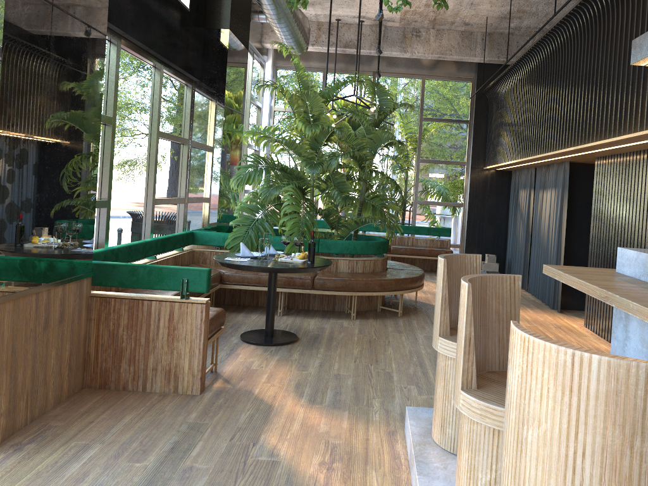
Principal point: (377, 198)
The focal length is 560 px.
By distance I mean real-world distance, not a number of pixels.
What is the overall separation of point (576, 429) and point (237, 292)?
5.85m

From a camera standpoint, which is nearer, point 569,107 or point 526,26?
point 569,107

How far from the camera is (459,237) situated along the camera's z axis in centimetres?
1103

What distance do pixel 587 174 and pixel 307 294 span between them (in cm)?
412

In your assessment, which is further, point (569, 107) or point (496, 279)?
point (569, 107)

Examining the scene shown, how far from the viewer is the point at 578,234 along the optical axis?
7.71 m

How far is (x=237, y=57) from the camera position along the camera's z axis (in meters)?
7.20

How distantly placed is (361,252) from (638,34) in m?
3.72

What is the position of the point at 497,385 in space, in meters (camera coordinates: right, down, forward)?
(0.47, 0.73, 2.19)

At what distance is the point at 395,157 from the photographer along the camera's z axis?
11006 millimetres

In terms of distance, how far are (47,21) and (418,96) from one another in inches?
330

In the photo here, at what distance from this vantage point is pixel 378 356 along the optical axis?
4932 mm

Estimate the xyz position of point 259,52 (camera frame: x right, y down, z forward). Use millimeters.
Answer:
(-2105, -2601, 10018)

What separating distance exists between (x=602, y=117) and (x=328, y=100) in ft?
12.4

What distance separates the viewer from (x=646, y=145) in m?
5.15

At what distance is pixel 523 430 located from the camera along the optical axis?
1.34 m

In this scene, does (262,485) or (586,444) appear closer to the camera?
(586,444)

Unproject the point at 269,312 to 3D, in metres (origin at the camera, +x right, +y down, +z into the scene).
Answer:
(-1.01, 1.07, 5.25)

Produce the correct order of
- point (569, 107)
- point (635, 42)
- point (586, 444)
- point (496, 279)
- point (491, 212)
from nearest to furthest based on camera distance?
point (586, 444) < point (496, 279) < point (635, 42) < point (569, 107) < point (491, 212)

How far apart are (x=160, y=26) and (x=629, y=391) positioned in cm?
537

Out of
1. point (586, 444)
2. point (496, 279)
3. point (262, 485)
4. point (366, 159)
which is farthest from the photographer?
point (366, 159)

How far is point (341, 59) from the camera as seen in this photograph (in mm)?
10887

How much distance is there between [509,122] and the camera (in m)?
9.06
